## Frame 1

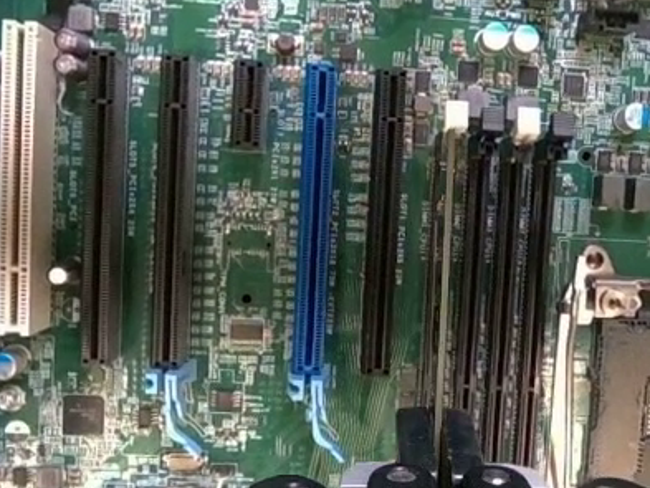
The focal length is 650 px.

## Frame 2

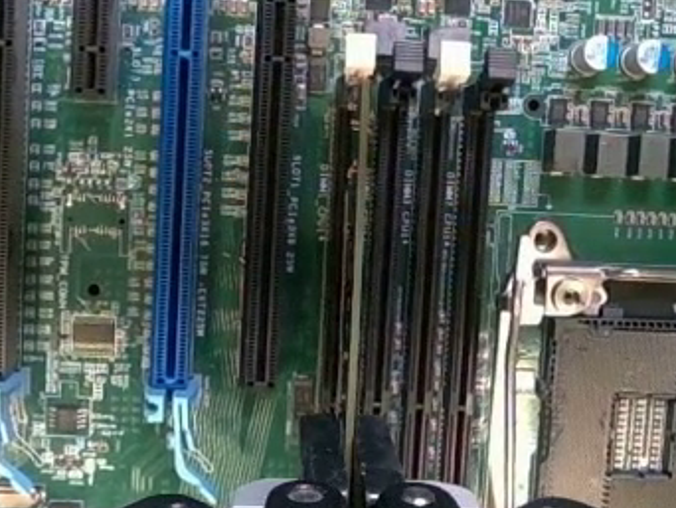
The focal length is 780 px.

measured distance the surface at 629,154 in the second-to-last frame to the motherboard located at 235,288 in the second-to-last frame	12.9 centimeters.
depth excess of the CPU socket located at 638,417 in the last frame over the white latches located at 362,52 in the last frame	3.3 centimeters.
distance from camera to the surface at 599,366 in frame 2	19.6 centimeters.
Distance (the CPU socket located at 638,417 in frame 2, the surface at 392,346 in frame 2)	6.5 centimeters.
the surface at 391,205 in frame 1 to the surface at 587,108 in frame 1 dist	7.0 centimeters.
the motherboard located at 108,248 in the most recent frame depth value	17.9 centimeters.
